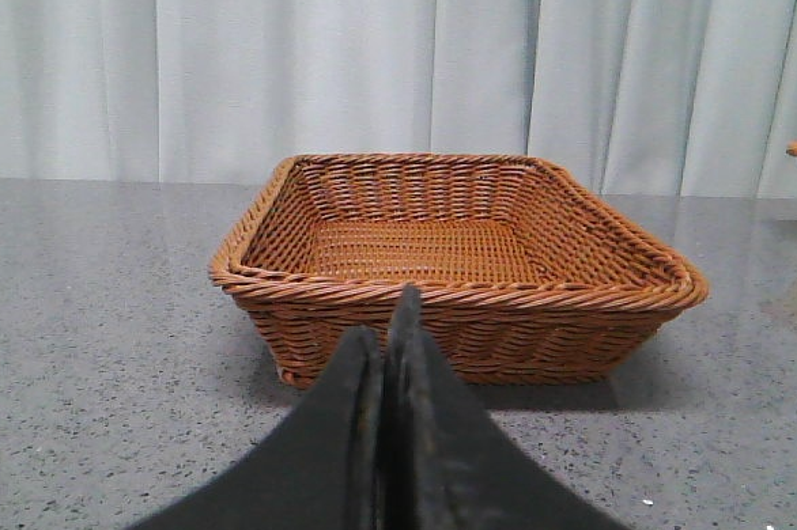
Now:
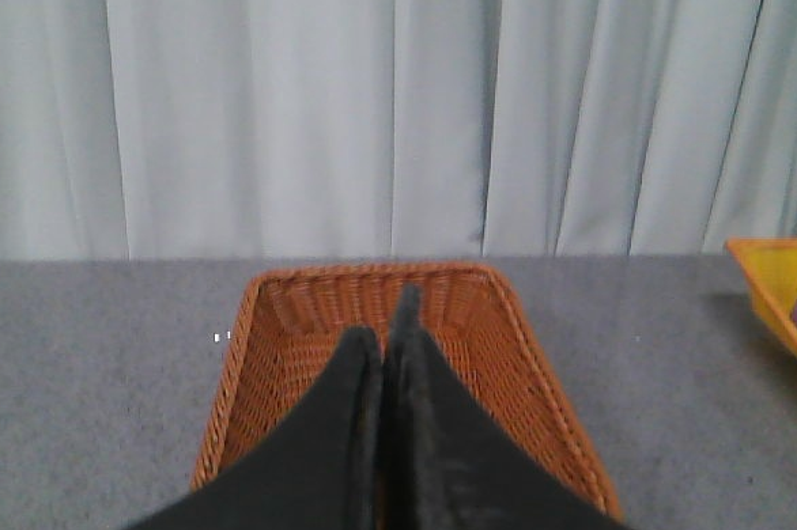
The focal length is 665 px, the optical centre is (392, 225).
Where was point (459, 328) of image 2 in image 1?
[503, 221]
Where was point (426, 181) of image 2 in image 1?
[467, 104]
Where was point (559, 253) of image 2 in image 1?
[605, 191]
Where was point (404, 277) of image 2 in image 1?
[445, 164]
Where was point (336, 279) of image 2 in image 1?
[374, 163]
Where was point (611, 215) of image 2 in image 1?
[660, 151]
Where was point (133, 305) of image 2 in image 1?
[163, 207]
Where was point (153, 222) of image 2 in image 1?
[186, 141]
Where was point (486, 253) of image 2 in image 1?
hidden
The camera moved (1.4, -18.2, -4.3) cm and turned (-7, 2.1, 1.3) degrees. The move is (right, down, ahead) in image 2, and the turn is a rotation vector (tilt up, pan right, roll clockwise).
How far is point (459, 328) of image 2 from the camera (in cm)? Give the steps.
Same point in image 1: (503, 221)
Lens distortion: small
Without the rotation = (503, 221) rotated by (7, -2.1, -1.3) degrees = (478, 137)
Disparity in y = 137 - 328 = -191 px
Pixels from centre = 137 - 225 = -88 px
Depth = (focal length × move down - pixels from centre × move ahead) / disparity = (665 × (-18.2) - (-88) × (-4.3)) / (-191) = (-12103 - 378.4) / (-191) = -12481.4 / (-191) = 65.3 cm
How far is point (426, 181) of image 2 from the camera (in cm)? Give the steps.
Same point in image 1: (467, 104)
Lens distortion: small
Without the rotation = (467, 104) rotated by (7, -2.1, -1.3) degrees = (441, 17)
Disparity in y = 17 - 181 = -164 px
Pixels from centre = 17 - 225 = -208 px
Depth = (focal length × move down - pixels from centre × move ahead) / disparity = (665 × (-18.2) - (-208) × (-4.3)) / (-164) = (-12103 - 894.4) / (-164) = -12997.4 / (-164) = 79.3 cm
